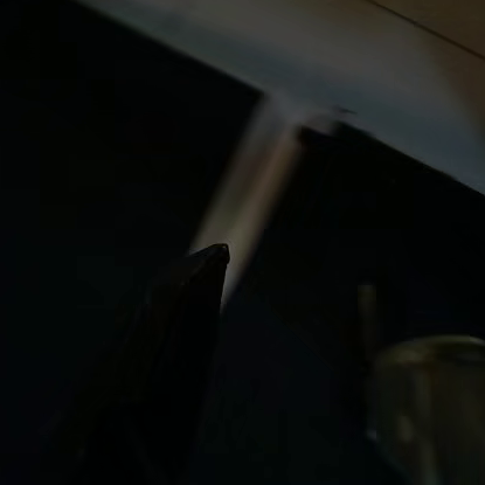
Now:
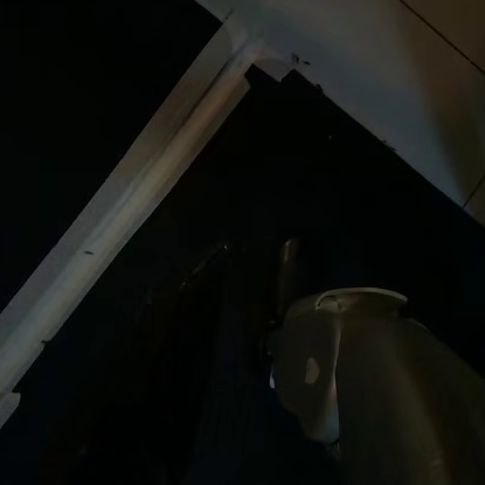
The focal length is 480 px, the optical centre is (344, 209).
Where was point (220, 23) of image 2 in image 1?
[260, 94]
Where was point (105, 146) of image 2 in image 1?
[183, 231]
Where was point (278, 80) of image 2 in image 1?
[329, 134]
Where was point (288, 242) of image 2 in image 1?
[365, 289]
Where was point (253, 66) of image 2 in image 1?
[303, 127]
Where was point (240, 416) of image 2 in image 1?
[351, 467]
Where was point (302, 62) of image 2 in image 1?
[348, 112]
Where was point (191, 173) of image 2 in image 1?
[263, 240]
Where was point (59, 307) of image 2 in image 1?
hidden
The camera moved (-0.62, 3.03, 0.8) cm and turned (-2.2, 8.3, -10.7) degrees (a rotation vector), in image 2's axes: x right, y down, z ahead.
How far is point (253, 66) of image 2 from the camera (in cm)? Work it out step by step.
Same point in image 1: (303, 127)
Lens distortion: small
With the camera's turn undone = (303, 127) rotated by (2.2, -8.3, 10.7) degrees = (250, 93)
Disparity in y = 93 - 66 = 27 px
Pixels from centre = 93 - 209 = -116 px
Depth = (focal length × move down - pixels from centre × move ahead) / disparity = (480 × 3.03 - (-116) × 0.8) / 27 = (1454.4 - (-92.8)) / 27 = 1547.2 / 27 = 57.3 cm
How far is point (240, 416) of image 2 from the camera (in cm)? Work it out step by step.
Same point in image 1: (351, 467)
Lens distortion: small
With the camera's turn undone = (351, 467) rotated by (2.2, -8.3, 10.7) degrees = (236, 438)
Disparity in y = 438 - 416 = 22 px
Pixels from centre = 438 - 209 = 229 px
Depth = (focal length × move down - pixels from centre × move ahead) / disparity = (480 × 3.03 - 229 × 0.8) / 22 = (1454.4 - 183.2) / 22 = 1271.2 / 22 = 57.8 cm
